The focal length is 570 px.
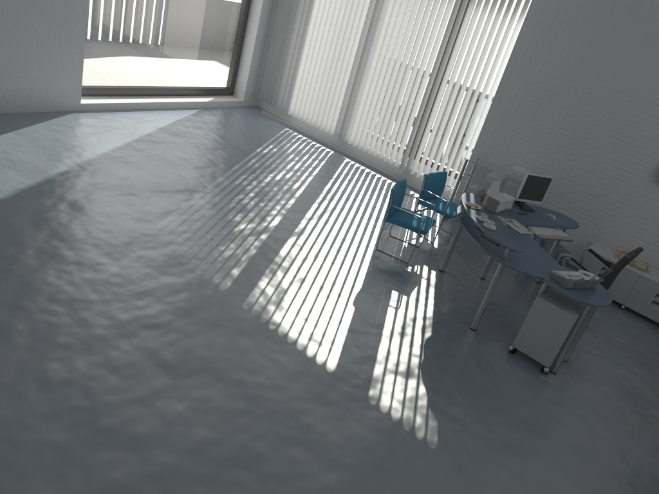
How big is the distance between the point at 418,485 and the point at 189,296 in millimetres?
2246

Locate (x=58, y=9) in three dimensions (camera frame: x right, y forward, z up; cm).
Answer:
(-322, 679, 282)

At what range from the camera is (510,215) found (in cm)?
604

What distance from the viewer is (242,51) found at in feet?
31.6

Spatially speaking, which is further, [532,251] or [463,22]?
[463,22]

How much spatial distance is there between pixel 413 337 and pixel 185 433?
2.22 meters

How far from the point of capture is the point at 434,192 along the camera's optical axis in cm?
703

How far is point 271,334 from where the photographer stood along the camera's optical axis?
4.40 meters

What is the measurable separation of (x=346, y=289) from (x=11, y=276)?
9.00 feet

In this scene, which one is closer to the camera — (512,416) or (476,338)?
(512,416)

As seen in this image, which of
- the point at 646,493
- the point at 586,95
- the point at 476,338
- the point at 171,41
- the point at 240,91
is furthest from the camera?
the point at 240,91

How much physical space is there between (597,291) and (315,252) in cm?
262

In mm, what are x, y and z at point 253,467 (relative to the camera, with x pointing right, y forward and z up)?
(-436, 3259, -1259)

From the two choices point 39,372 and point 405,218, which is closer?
point 39,372

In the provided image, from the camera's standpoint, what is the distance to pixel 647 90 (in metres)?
6.35

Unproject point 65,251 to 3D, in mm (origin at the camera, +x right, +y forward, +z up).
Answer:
(-2153, 4651, -39)

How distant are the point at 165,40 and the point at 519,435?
7.32 m

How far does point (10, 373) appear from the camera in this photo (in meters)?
3.40

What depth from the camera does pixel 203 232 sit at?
5556mm

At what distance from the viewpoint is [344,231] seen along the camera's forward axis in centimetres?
645

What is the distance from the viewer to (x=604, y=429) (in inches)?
175

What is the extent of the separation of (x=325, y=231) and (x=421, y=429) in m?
2.88

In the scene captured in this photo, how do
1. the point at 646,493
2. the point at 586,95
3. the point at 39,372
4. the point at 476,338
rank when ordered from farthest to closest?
the point at 586,95, the point at 476,338, the point at 646,493, the point at 39,372
